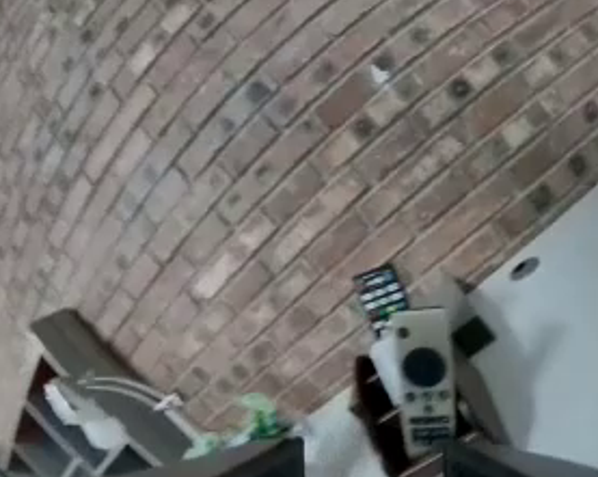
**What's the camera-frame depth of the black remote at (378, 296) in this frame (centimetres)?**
33.4

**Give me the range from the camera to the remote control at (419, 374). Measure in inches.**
8.7

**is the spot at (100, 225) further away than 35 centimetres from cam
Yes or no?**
yes

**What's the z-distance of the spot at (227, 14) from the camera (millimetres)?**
577

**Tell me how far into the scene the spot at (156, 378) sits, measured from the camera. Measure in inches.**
29.2

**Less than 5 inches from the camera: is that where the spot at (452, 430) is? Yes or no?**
no

